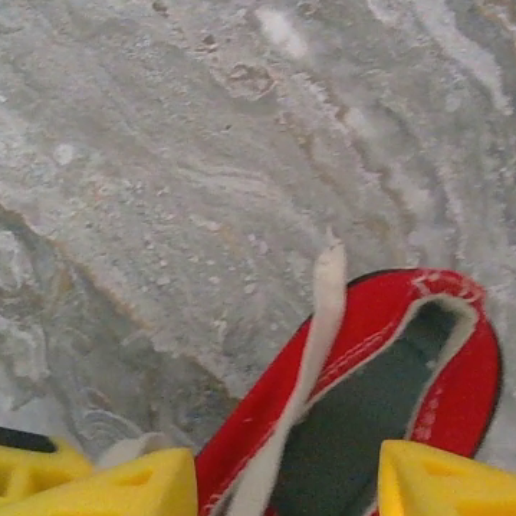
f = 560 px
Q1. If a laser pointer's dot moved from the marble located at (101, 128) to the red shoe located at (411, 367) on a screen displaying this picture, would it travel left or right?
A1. right

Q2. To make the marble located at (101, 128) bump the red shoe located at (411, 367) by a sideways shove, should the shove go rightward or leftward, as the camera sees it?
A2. rightward

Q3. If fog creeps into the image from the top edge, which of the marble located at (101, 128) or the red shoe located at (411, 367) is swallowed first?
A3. the marble

